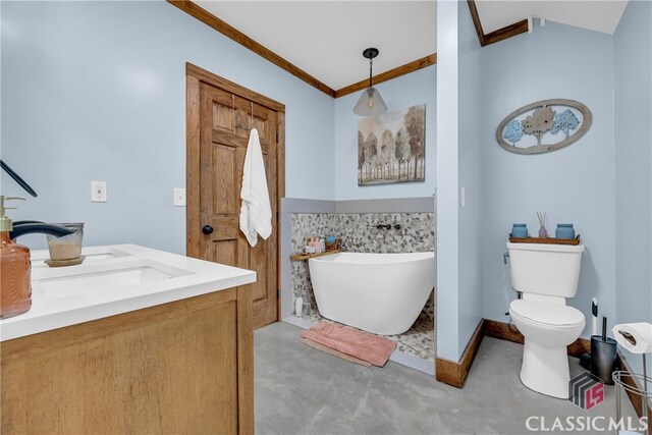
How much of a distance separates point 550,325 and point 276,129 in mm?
2412

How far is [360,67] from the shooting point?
273 centimetres

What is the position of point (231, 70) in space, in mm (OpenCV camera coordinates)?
(-742, -1155, 2176)

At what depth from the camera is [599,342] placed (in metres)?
1.62

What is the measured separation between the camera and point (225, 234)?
7.17ft

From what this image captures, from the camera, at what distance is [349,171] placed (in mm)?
3133

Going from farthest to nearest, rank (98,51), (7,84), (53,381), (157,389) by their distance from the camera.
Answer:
(98,51)
(7,84)
(157,389)
(53,381)

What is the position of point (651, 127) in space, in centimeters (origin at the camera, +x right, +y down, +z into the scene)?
(155, -43, 131)

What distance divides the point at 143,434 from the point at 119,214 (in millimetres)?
1389

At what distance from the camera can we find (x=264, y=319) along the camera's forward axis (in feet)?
8.09

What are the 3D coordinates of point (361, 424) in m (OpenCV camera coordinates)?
(0.17, 0.98, 1.31)

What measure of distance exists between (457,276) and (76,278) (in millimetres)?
1780

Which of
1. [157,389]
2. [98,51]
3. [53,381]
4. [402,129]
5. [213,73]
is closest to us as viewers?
[53,381]

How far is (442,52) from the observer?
5.35 ft

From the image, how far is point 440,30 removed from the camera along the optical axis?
5.38ft

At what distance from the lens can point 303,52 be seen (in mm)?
2471

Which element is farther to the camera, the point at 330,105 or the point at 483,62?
the point at 330,105

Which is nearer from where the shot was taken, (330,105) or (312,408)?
(312,408)

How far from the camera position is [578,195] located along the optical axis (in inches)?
76.5

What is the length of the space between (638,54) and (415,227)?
1734mm

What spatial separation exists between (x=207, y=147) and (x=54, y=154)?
0.85 metres

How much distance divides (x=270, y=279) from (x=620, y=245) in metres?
2.52

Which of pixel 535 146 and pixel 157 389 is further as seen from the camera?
pixel 535 146
